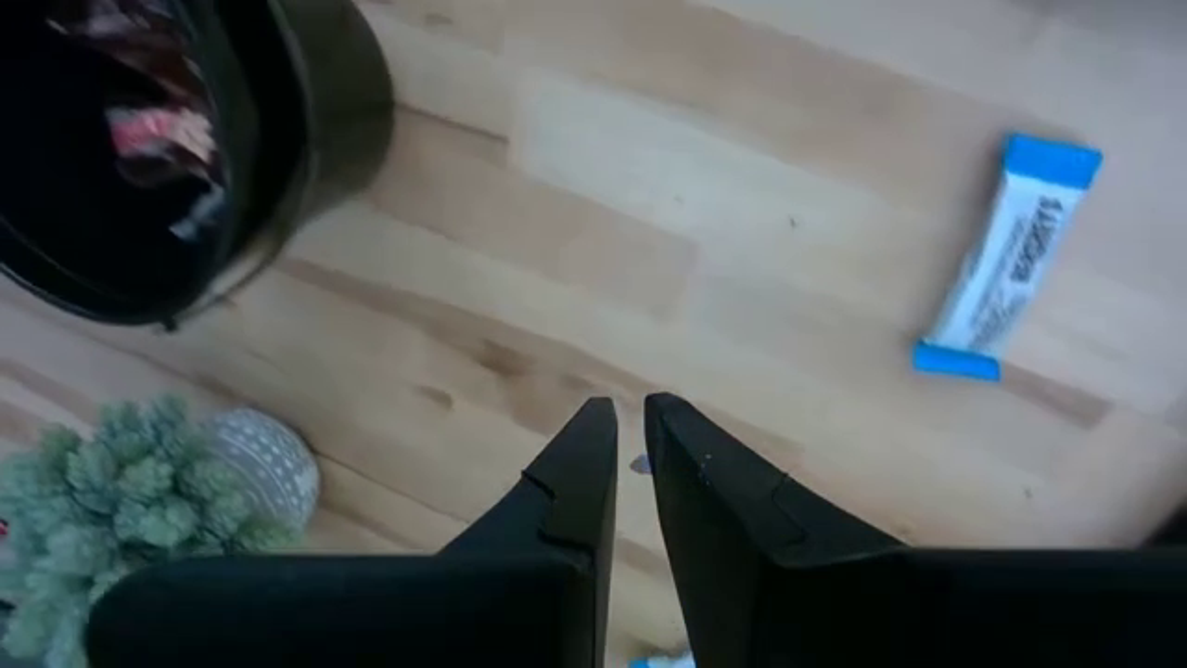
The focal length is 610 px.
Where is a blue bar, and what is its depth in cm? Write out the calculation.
Pixel: (1008, 258)
Endpoints: (956, 375), (1056, 141)
Size in pixels = sqrt((1056 - 956)**2 + (375 - 141)**2) = 254 px
True size ~ 9.2 cm
Distance = focal length * true size / size in pixels = 610 * 9.2 / 254 = 22.1 cm
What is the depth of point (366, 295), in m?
0.33
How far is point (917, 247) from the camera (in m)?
0.24
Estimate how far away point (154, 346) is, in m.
0.39
